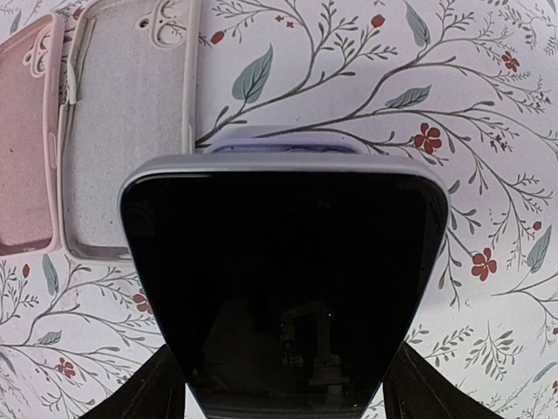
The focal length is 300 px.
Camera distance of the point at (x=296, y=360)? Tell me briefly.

7.8 centimetres.

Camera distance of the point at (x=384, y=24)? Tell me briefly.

13.2 centimetres.

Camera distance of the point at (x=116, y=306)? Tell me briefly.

13.5 centimetres.

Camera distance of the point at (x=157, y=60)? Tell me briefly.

13.1 centimetres.

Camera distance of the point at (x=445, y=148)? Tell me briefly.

13.3 centimetres.

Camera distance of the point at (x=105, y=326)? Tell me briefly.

13.5 centimetres.

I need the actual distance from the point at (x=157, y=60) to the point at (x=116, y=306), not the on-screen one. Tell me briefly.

Somewhere around 13.0 centimetres.

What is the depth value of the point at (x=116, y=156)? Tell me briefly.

About 13.3 centimetres.

